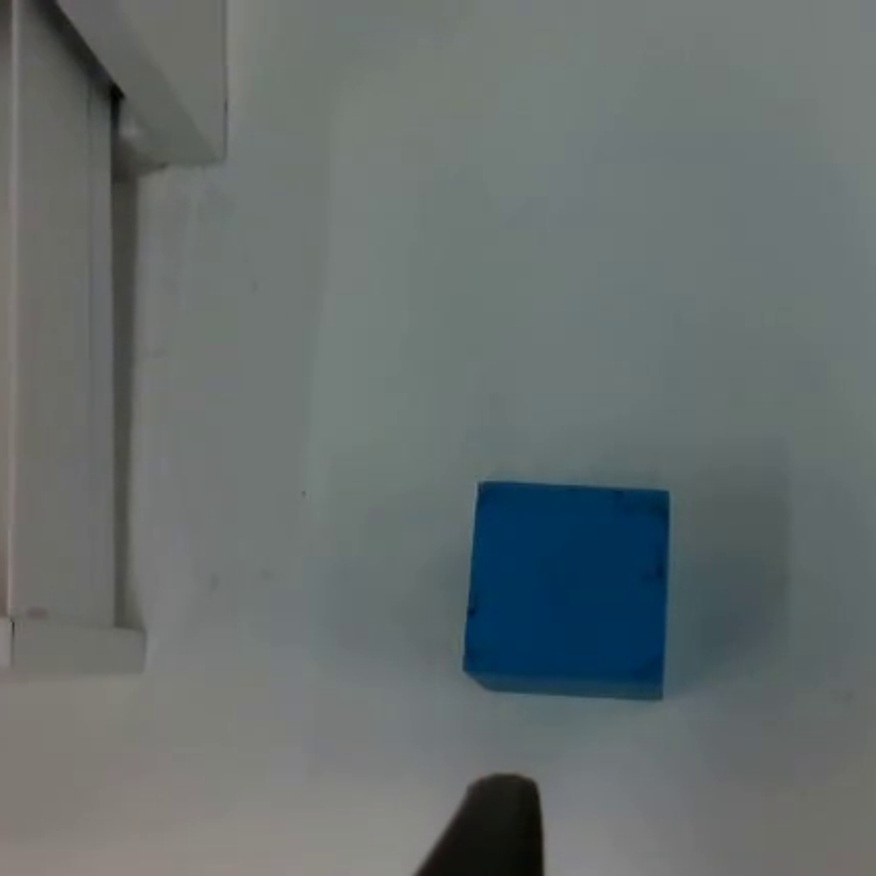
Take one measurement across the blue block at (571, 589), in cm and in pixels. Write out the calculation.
True span ≈ 5.1 cm
Edge pixels: (468, 584), (669, 595)
Span in the image = √((669 - 468)² + (595 - 584)²) = 201 px
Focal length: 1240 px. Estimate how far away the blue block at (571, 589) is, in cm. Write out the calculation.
Depth = focal length × true span / span in the image = 1240 × 5.1 / 201 = 31.5 cm
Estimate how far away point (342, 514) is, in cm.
37.5
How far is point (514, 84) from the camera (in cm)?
41.0
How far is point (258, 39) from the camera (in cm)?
42.0
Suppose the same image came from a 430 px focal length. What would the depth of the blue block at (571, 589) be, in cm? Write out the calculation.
Depth = focal length × true span / span in the image = 430 × 5.1 / 201 = 10.9 cm
